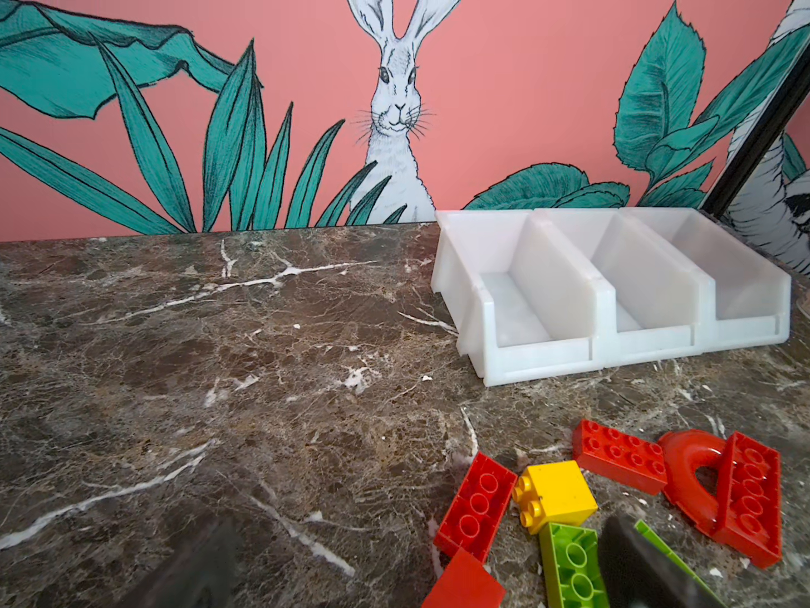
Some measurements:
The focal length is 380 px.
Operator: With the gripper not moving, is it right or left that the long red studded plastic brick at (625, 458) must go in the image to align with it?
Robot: Left
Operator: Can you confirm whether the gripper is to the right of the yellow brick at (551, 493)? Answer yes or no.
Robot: No
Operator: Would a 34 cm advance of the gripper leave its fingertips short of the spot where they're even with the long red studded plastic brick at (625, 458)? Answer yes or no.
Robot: No
